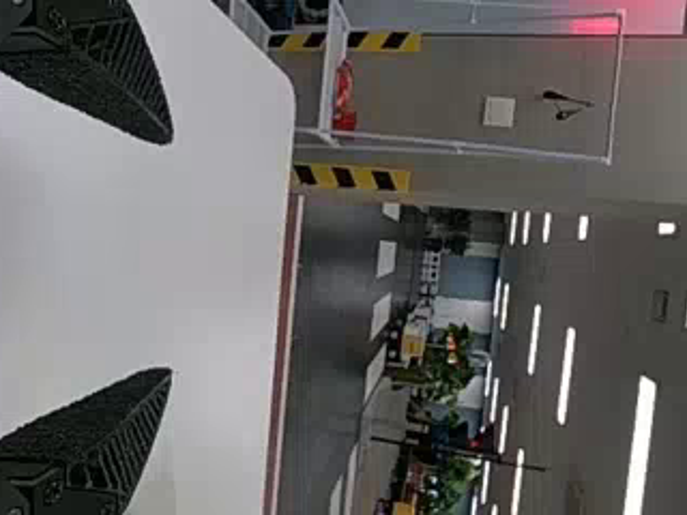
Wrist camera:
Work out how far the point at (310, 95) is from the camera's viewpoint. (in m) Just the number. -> 2.187
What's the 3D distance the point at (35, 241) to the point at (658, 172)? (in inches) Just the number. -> 86.2
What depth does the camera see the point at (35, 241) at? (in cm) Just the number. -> 25.4
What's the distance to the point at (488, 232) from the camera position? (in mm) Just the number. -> 11387
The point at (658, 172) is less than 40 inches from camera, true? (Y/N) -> N
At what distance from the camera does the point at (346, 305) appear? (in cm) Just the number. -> 493.4
